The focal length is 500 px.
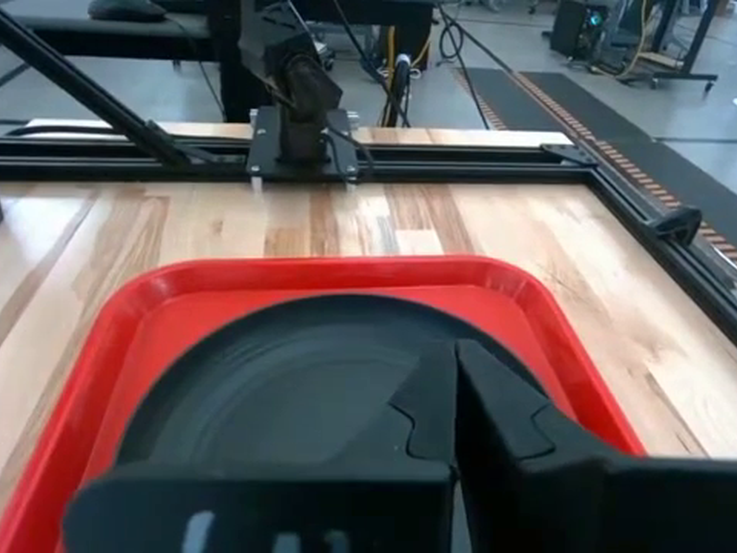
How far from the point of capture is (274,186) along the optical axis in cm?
57.8

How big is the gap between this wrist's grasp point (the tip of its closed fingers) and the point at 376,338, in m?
0.262

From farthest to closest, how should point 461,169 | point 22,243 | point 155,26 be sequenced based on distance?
1. point 155,26
2. point 461,169
3. point 22,243

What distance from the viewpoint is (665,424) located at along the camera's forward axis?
0.334 meters

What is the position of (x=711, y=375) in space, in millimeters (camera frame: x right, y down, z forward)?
(270, 78, 371)

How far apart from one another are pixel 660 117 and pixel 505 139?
11.159 feet

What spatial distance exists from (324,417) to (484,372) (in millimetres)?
251

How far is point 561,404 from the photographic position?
13.58 inches

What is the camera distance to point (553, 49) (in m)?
4.635

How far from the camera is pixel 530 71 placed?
403.4 centimetres

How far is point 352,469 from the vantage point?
3.6cm

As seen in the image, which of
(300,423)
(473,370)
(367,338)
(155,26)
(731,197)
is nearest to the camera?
(473,370)

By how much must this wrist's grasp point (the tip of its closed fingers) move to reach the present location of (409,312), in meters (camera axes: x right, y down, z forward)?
(0.014, 0.008, 0.265)

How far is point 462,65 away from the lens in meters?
3.627

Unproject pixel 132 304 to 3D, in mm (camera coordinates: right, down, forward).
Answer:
(-180, 22, 390)

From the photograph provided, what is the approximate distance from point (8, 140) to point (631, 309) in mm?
692

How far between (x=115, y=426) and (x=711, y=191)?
3035 mm

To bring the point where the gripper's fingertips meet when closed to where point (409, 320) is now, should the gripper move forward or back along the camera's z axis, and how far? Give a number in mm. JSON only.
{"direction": "forward", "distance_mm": 264}

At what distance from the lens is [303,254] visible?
477 mm

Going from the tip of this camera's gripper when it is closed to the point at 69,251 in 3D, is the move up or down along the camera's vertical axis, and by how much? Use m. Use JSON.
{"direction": "up", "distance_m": 0.042}

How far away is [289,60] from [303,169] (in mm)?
115

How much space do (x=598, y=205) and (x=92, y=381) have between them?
540mm

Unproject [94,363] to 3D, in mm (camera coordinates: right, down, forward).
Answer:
(-180, 57, 337)

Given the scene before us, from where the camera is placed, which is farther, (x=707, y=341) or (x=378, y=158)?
(x=378, y=158)

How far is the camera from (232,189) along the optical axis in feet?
1.860

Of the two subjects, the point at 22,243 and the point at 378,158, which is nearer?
the point at 22,243

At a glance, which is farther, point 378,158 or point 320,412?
point 378,158
